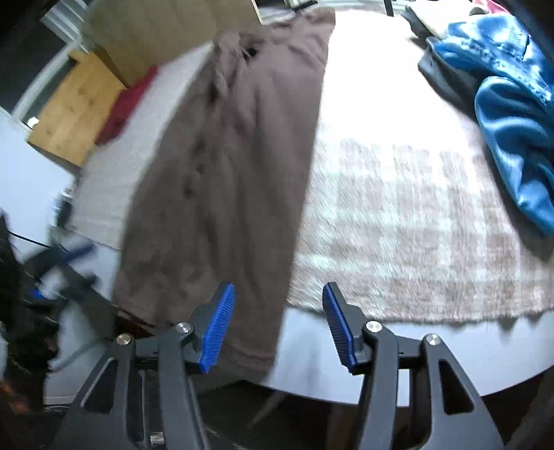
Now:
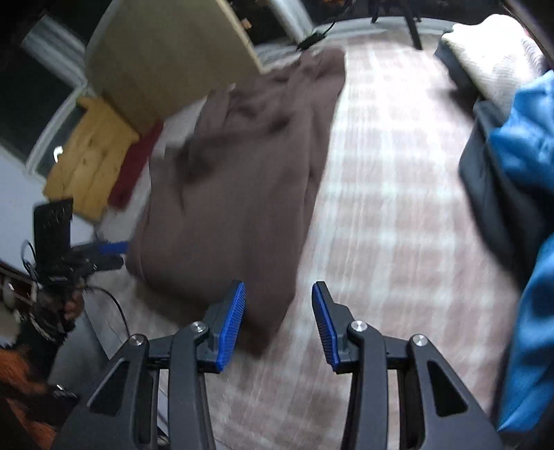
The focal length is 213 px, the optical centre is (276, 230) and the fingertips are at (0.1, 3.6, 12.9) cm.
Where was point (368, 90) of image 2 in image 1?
[353, 33]
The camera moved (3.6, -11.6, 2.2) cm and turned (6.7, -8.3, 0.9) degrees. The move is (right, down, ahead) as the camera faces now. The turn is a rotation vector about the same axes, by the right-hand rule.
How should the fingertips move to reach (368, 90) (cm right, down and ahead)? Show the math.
Match in image 1: (353, 33)
Lens distortion: too large to triangulate
Depth by eye ~ 21.0 cm
Right of the camera ~ 11.8 cm
Down from the camera ~ -17.9 cm
From the fingertips = (right, down, depth) - fingertips = (11.8, -17.9, 21.0) - (0.1, 3.6, 12.9) = (11.7, -21.5, 8.1) cm
Is that point where the fingertips would close? no
